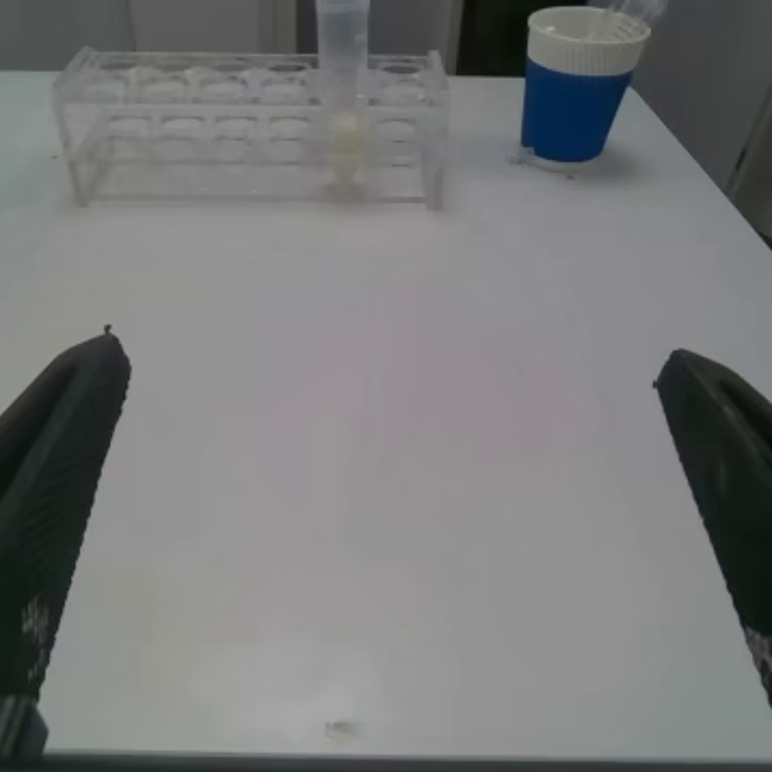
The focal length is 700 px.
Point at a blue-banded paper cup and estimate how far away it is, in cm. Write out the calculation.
Location: (582, 63)
Opposite edges: (527, 86), (624, 91)
Size in pixels = √((624 − 527)² + (91 − 86)²) = 97 px
Actual size ≈ 6.2 cm
Distance = focal length × actual size / size in pixels = 700 × 6.2 / 97 = 44.7 cm
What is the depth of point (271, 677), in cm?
22.6
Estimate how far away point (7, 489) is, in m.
0.083
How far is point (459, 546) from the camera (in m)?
0.264
